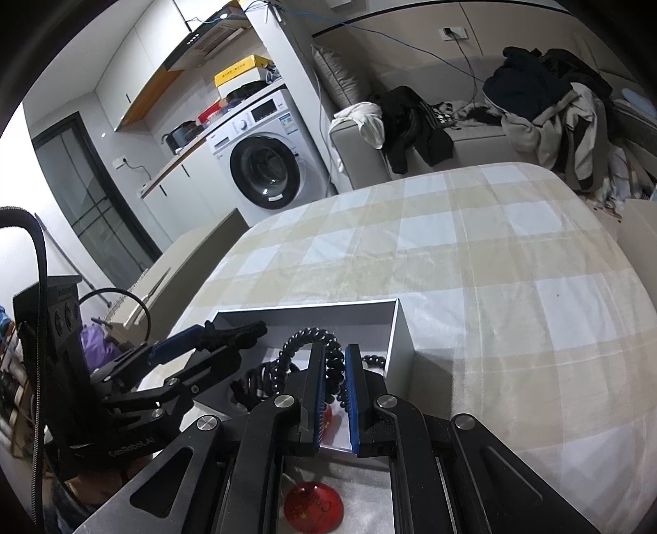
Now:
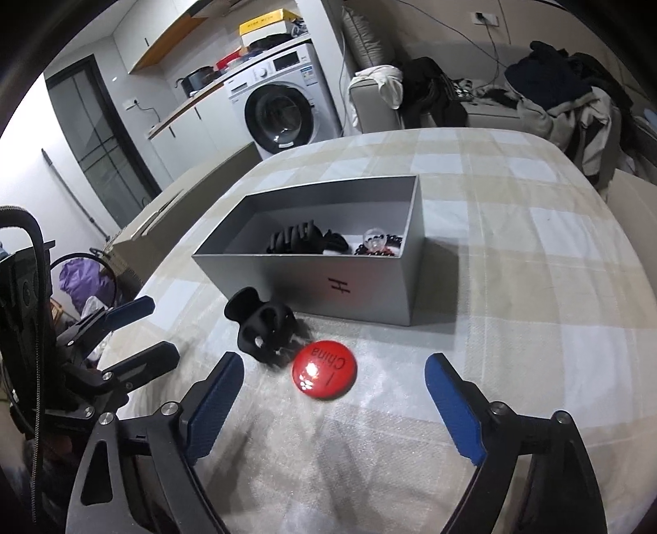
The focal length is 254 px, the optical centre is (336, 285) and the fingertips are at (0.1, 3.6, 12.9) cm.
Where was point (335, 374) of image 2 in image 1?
[322, 515]
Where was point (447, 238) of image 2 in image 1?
[440, 351]
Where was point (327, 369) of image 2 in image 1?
[315, 511]
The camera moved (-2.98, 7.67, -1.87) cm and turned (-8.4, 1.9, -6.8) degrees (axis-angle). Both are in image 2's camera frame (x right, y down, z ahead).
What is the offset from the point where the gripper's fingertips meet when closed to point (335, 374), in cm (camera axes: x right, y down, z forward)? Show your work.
In image 1: (322, 515)
Lens distortion: too large to triangulate
Depth ≈ 15.5 cm
Right of the camera ≈ -0.1 cm
Down from the camera ≈ 5.7 cm
Offset = (right, down, depth) - fingertips = (-0.1, 5.7, 15.5) - (0.1, 3.6, 12.9) = (-0.2, 2.1, 2.6) cm
Between the fingers? no
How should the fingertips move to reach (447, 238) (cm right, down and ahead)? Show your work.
In image 1: (440, 351)
Lens distortion: too large to triangulate
Depth ≈ 21.4 cm
Right of the camera ≈ 10.2 cm
Down from the camera ≈ -4.3 cm
Offset = (right, down, depth) - fingertips = (10.2, -4.3, 21.4) - (0.1, 3.6, 12.9) = (10.1, -7.9, 8.5) cm
Between the fingers? no
